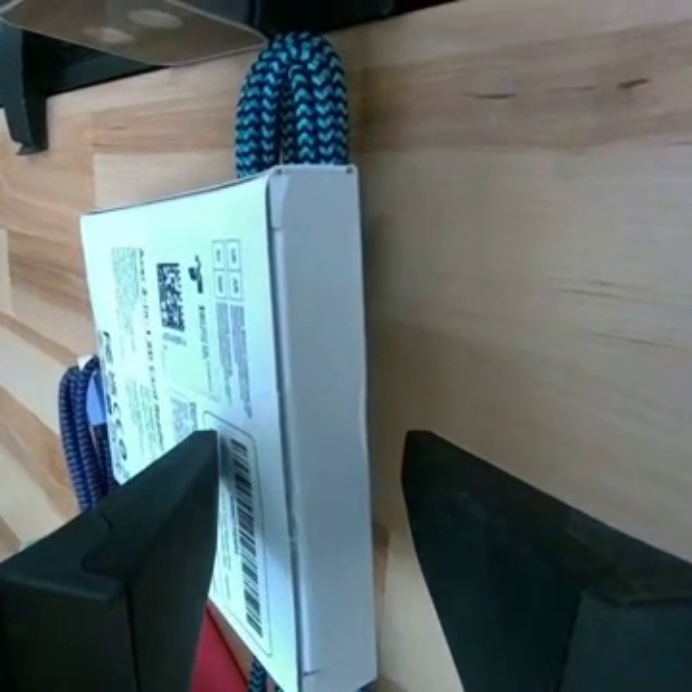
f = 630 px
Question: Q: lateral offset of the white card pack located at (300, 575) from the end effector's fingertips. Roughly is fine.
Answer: 3 mm to the left.

